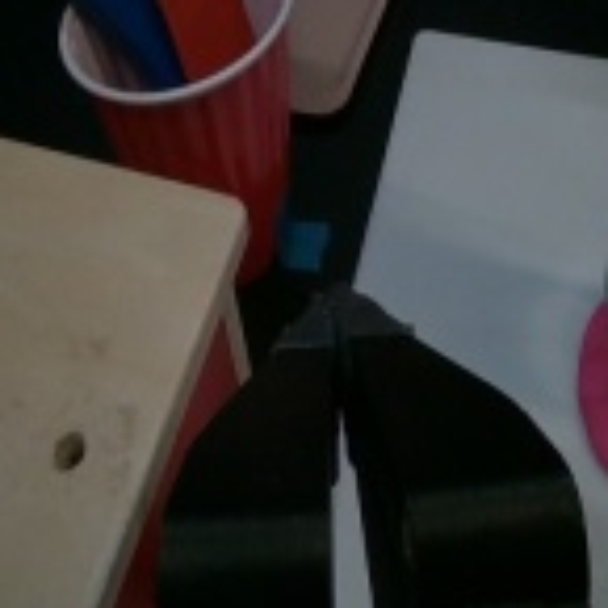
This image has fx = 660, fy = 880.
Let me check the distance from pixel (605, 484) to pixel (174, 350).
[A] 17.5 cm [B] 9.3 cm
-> A
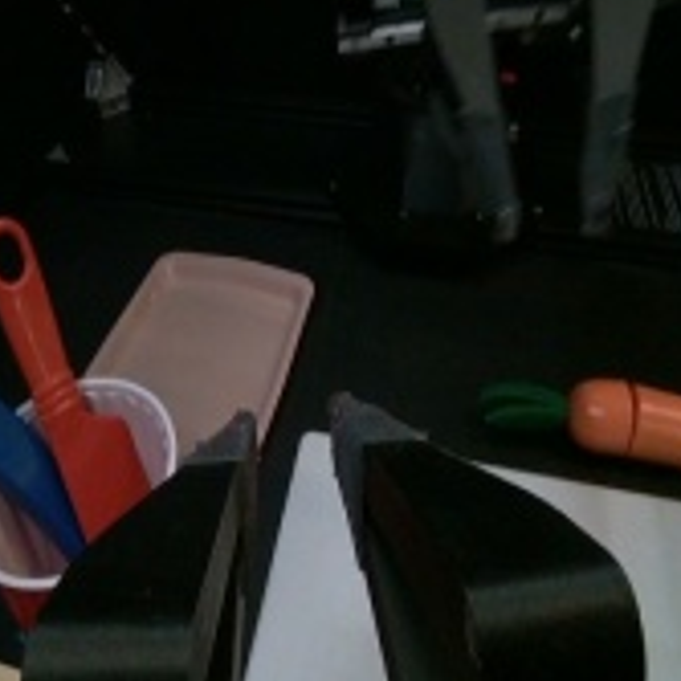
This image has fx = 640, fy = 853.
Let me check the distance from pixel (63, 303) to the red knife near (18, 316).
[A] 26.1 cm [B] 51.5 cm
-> A
